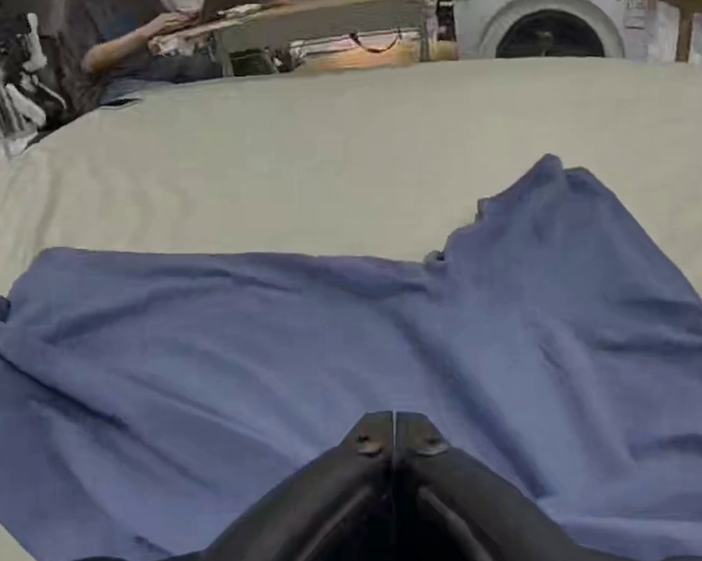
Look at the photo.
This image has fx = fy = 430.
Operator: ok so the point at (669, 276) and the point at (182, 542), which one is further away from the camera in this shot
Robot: The point at (669, 276)
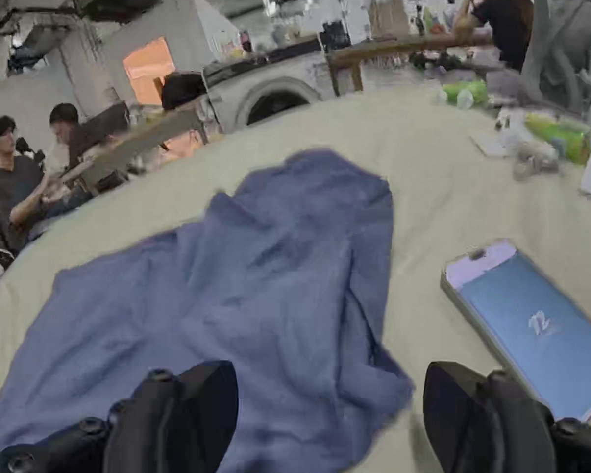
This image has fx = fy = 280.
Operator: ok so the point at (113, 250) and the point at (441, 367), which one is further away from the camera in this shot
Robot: The point at (113, 250)
